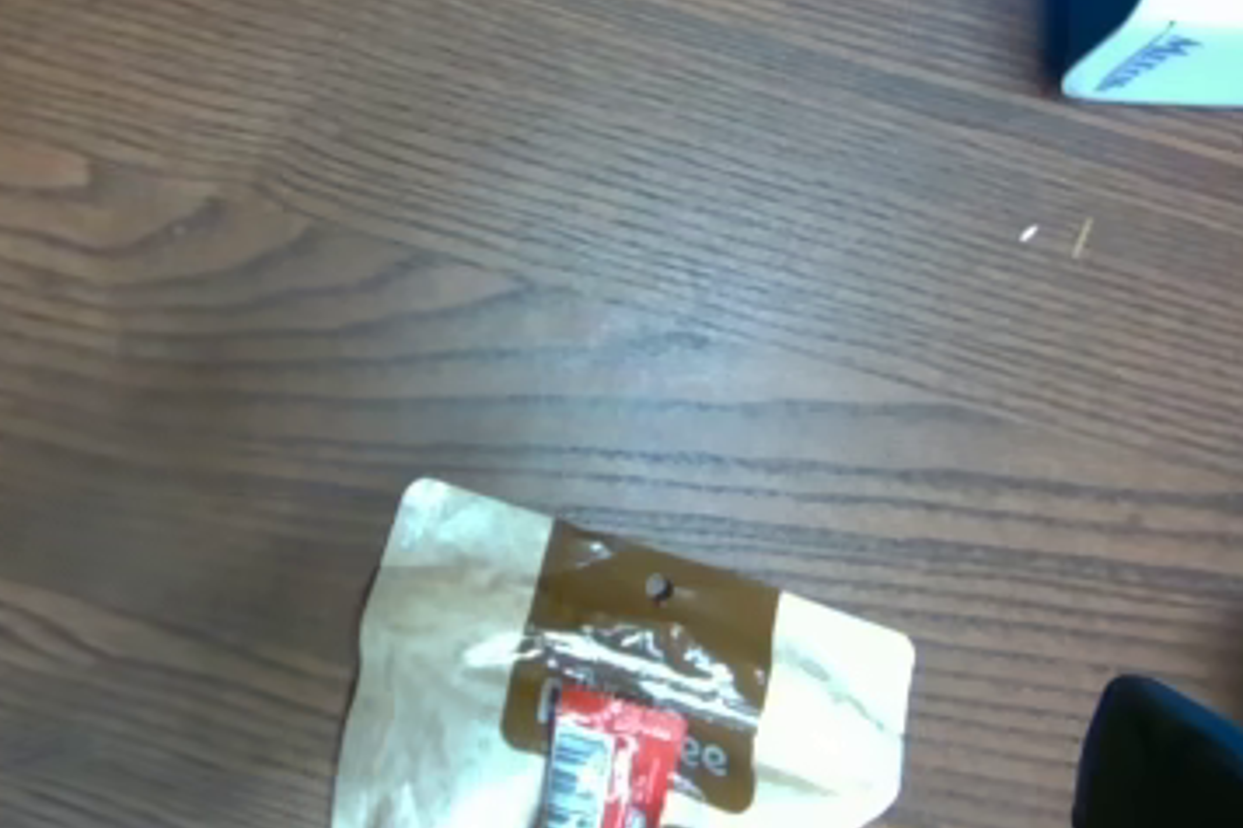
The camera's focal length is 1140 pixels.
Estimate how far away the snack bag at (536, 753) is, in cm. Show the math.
Real span: about 15.2 cm
Endpoints: (349, 722), (882, 811)
Apparent span = sqrt((882 - 349)^2 + (811 - 722)^2) = 540 px
Distance = focal length * real span / apparent span = 1140 * 15.2 / 540 = 32.1 cm
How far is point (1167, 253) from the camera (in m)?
0.338
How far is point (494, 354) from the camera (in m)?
0.332
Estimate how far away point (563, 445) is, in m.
0.332
